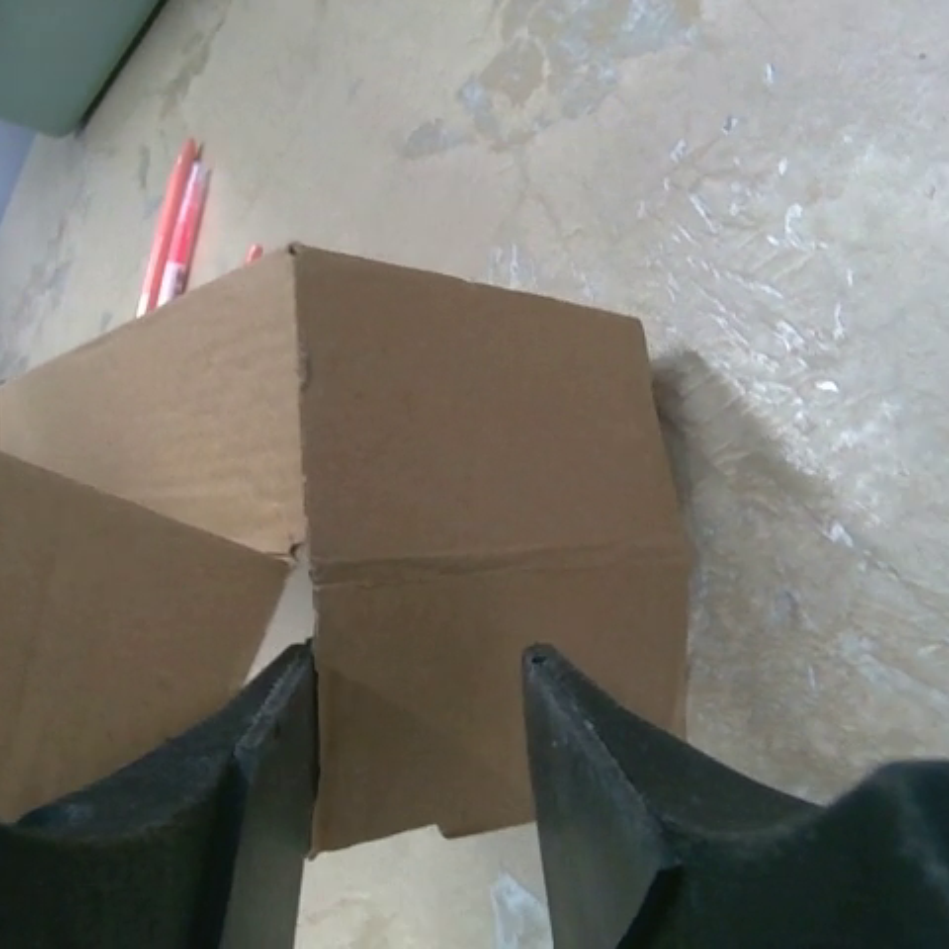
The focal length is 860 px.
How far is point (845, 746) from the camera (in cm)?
15.6
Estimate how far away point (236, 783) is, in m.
0.091
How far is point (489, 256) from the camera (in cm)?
25.7
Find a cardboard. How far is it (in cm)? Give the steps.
Position in the image: (380, 414)
Edge pixels: (259, 261), (529, 815)
Span in the image = sqrt((529 - 259)**2 + (815 - 261)**2) = 616 px
Real span ~ 11.0 cm
Distance from the camera = focal length * real span / span in the image = 860 * 11.0 / 616 = 15.4 cm
